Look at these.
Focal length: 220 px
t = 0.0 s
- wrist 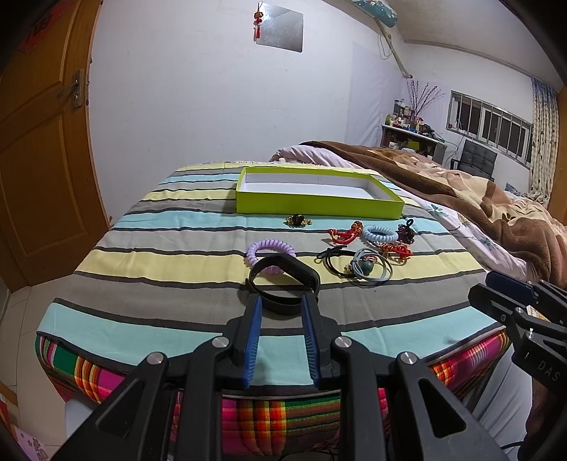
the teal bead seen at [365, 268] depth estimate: 22.1 cm
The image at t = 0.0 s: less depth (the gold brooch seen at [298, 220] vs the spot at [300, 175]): the gold brooch seen at [298, 220]
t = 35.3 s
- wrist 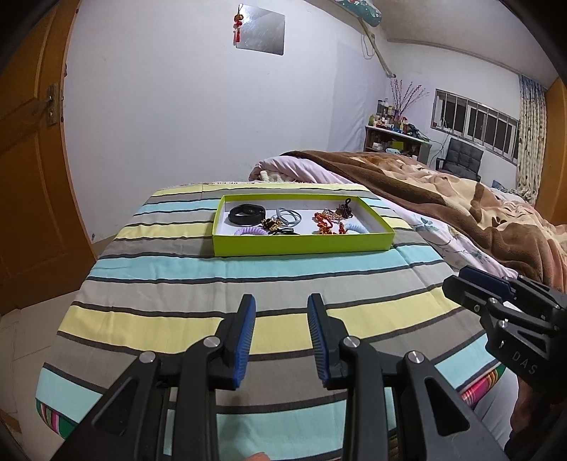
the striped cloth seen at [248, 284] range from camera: 25.5 cm
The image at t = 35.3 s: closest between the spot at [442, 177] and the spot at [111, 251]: the spot at [111, 251]
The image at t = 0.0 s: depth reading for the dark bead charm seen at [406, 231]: 28.0 cm
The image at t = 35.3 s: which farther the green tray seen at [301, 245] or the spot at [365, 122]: the spot at [365, 122]
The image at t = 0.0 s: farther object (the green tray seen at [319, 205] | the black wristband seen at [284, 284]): the green tray
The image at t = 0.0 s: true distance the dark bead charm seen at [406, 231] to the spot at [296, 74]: 159.1 cm
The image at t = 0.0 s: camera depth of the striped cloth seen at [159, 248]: 23.8 cm
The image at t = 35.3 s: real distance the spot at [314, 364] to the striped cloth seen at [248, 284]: 12.2 cm
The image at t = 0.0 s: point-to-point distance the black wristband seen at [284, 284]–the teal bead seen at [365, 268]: 9.0 cm
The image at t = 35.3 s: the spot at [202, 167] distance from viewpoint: 128.5 cm
